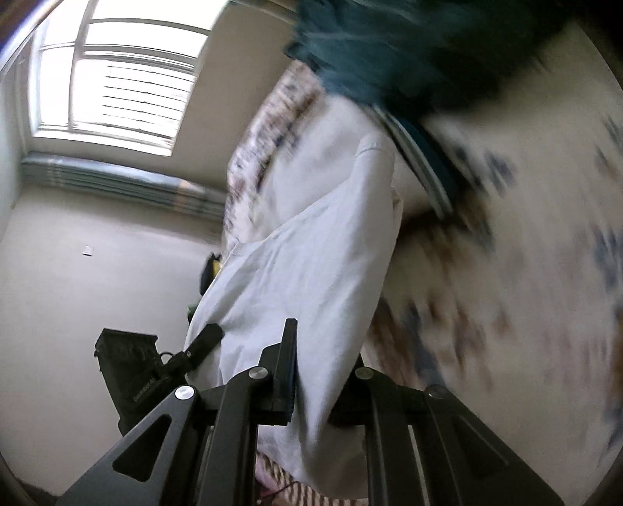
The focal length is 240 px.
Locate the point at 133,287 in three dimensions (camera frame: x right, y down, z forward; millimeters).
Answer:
(-1468, 204, 1621)

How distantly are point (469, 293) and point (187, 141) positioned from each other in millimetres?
1796

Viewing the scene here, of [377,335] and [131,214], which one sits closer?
[377,335]

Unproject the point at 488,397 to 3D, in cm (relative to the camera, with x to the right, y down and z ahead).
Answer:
(23.2, 17.4, 21.0)

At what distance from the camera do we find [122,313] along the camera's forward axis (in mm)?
1496

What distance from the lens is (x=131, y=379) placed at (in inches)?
6.25

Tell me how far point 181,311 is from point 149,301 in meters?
0.303

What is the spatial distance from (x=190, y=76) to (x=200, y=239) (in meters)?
1.472

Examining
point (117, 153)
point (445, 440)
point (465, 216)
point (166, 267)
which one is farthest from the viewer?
point (166, 267)

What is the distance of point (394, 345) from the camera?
0.360m

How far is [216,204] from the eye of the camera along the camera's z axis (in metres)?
1.873

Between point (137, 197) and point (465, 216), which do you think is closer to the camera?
point (465, 216)

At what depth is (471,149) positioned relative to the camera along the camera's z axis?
28.1 cm

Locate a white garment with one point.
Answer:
[308, 249]

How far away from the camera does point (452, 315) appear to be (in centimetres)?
29.1

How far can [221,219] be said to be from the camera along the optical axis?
208.6 cm

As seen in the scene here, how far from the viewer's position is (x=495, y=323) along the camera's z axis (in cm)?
23.3

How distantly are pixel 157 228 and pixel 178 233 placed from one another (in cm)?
22.5
